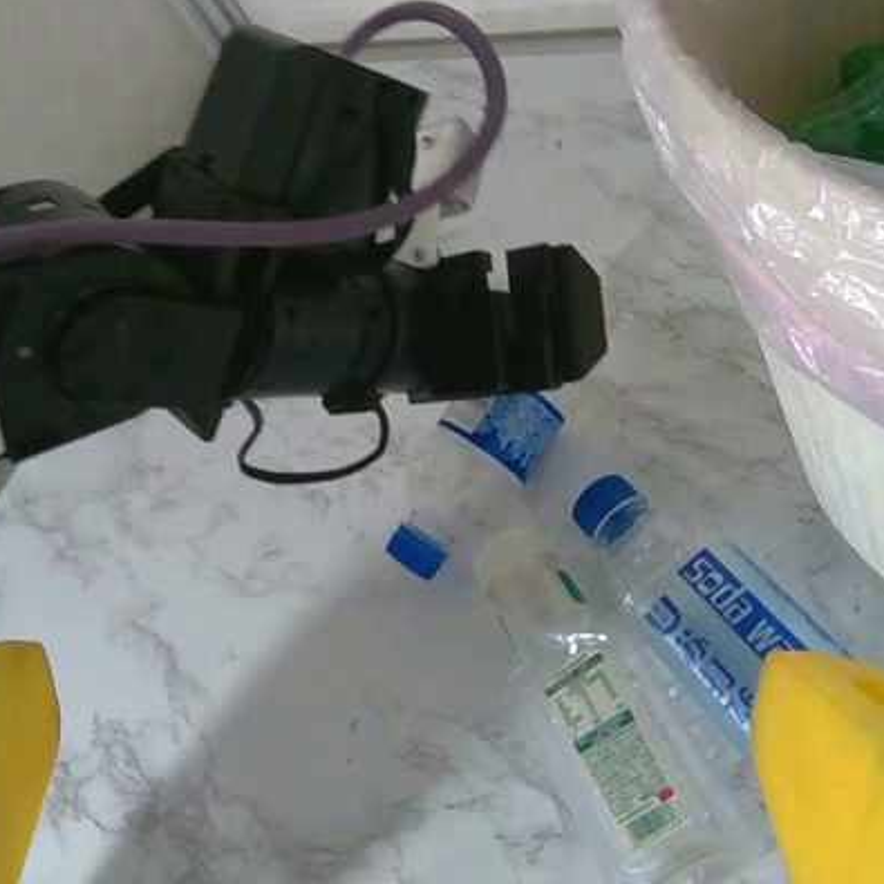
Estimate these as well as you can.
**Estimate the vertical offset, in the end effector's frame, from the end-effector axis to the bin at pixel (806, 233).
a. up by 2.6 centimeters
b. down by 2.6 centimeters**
a. up by 2.6 centimeters

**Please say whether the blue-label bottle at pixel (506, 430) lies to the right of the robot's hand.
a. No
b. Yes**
b. Yes

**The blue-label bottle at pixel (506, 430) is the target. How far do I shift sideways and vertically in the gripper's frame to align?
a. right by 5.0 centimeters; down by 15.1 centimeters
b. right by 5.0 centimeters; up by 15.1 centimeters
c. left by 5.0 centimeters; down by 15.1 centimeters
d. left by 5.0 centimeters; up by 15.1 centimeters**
a. right by 5.0 centimeters; down by 15.1 centimeters

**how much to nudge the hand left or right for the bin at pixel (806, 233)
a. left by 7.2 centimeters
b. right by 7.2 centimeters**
b. right by 7.2 centimeters

